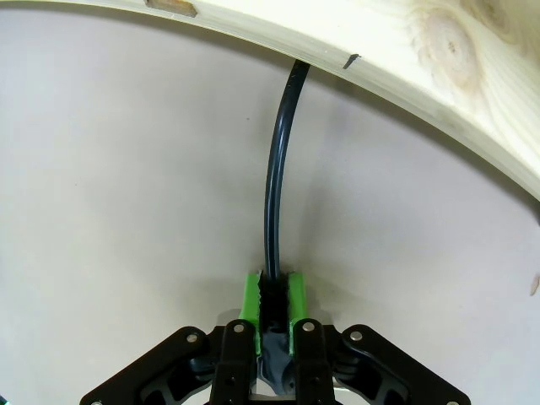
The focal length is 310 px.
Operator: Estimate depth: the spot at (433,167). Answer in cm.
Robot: 14.4 centimetres
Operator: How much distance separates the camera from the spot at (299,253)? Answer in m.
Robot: 0.156 metres
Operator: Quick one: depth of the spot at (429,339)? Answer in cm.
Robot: 16.4 centimetres
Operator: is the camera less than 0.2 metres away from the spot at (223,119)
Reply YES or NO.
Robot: YES
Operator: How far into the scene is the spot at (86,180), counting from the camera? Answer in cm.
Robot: 15.4 centimetres
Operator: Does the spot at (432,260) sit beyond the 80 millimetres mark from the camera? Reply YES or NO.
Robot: YES
